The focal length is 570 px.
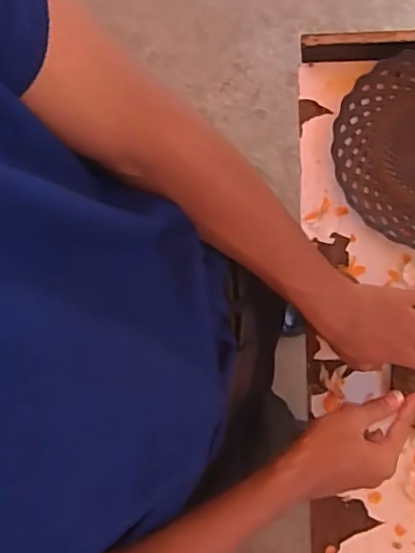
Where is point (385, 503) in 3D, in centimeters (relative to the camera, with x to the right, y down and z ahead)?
(18.6, 23.2, 59.4)

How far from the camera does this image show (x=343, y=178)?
607 millimetres

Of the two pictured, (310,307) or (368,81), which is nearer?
(310,307)

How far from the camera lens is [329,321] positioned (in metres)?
0.472

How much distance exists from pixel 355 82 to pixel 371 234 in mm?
176

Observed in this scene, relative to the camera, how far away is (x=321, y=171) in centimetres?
63.2

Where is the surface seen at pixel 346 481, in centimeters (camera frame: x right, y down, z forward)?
(12.1, 17.3, 49.5)

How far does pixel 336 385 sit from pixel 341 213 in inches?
7.35

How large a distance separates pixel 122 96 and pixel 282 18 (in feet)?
4.306

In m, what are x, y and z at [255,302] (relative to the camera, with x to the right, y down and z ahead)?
(0.042, 0.020, 0.469)

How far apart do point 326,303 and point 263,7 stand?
4.012 ft

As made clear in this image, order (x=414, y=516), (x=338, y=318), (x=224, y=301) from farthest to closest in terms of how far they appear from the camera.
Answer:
(x=414, y=516) → (x=338, y=318) → (x=224, y=301)

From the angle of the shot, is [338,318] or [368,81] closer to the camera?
[338,318]

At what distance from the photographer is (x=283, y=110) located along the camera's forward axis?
1.410 m

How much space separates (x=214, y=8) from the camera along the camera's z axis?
4.753ft

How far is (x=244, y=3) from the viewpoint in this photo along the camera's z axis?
1.438 m

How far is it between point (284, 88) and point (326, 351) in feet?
3.214

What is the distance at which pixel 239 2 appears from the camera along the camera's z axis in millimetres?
1444

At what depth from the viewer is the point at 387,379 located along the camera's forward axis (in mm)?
593

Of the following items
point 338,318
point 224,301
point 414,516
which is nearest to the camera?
point 224,301

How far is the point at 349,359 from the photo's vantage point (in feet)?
1.717

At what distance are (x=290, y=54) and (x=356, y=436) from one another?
46.06 inches
